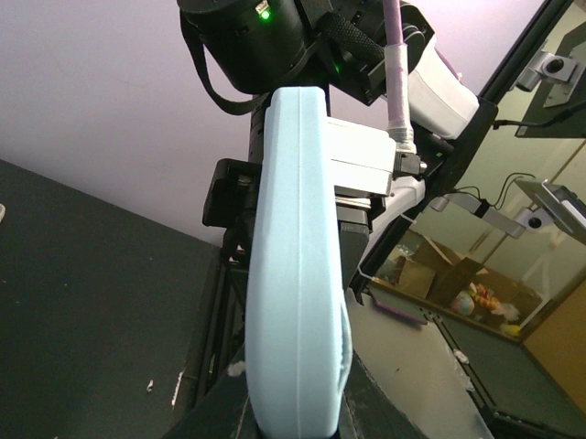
(1) How far back from the lens is the pale blue soft phone case at (x=293, y=274)?
Solution: 5.3 centimetres.
(2) Which one's nearer, the spot at pixel (x=446, y=354) or the spot at pixel (x=79, y=56)?
Solution: The spot at pixel (x=79, y=56).
(3) Quick one: depth of the spot at pixel (x=190, y=107)?
Solution: 65.0 centimetres.
(4) the depth at the spot at pixel (x=2, y=263)?
Solution: 42.7 centimetres.
(5) I'd like to know how much farther the spot at pixel (x=179, y=199) is than the spot at pixel (x=447, y=420) from where the camera is.
Solution: 13.4 centimetres.
(6) Is the spot at pixel (x=374, y=71) in excess of 40 centimetres from the lens? True or false?
Solution: False.
(7) Q: distance between the pale blue soft phone case at (x=293, y=274) and the spot at pixel (x=179, y=199)?
Solution: 71.2 centimetres.
